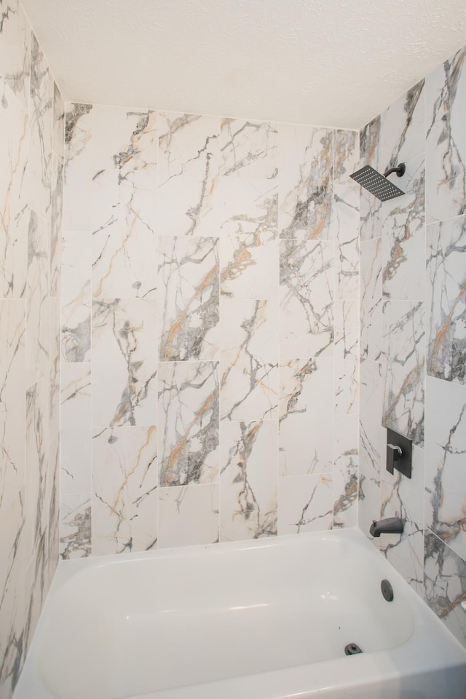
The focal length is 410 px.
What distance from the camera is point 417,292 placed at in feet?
5.10

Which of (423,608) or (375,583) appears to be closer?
(423,608)

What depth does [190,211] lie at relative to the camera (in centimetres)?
181

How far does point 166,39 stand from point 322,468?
71.9 inches

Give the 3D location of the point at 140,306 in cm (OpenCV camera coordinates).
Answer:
(-40, -19, 179)

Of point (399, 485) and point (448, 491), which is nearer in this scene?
point (448, 491)

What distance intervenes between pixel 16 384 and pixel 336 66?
58.8 inches

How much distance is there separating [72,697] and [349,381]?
1.61 m

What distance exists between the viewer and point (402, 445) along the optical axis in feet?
5.40

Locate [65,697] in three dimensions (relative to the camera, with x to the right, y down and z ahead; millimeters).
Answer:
(-529, 1104, 1298)

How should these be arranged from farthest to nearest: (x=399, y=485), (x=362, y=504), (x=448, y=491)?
(x=362, y=504) > (x=399, y=485) > (x=448, y=491)

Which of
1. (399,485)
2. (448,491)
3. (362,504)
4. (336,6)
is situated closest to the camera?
(336,6)

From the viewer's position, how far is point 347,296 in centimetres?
198

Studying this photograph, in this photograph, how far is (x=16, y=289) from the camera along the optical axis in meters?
1.16

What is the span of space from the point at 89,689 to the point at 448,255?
6.27 feet

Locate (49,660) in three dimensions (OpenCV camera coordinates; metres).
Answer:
(-0.60, 1.03, 1.35)

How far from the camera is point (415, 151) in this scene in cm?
156

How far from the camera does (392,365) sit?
5.68ft

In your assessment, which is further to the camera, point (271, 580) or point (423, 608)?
point (271, 580)

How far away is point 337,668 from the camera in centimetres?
125

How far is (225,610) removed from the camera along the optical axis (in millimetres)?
1830

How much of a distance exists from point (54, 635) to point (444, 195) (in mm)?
2048

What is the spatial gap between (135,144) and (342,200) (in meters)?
0.98
